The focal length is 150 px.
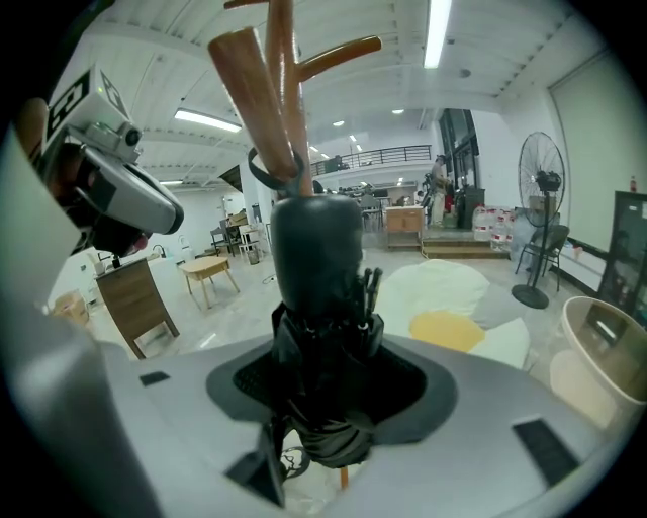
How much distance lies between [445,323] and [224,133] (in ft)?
14.10

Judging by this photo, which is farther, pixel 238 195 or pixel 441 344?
pixel 238 195

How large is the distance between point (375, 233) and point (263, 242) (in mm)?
2611

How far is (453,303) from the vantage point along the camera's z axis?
0.74 metres

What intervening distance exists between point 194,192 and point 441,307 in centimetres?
680.1

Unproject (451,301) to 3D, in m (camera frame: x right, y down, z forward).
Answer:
(0.724, 0.275, 0.752)

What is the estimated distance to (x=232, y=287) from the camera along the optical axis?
1.94 metres

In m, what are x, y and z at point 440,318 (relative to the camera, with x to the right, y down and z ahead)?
(0.597, 0.338, 0.690)

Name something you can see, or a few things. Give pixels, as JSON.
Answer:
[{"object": "folded black umbrella", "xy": [318, 257]}]

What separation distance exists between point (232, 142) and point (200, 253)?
405.3cm

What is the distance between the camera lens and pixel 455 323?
62.9 centimetres

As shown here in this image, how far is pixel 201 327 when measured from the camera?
114.2 centimetres

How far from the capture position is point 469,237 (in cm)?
205.5

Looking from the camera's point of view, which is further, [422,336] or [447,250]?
[447,250]

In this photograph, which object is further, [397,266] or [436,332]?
[397,266]

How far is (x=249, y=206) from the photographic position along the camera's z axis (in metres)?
3.80

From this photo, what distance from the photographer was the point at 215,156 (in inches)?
116.03

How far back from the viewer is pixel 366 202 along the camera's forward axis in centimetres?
329.9
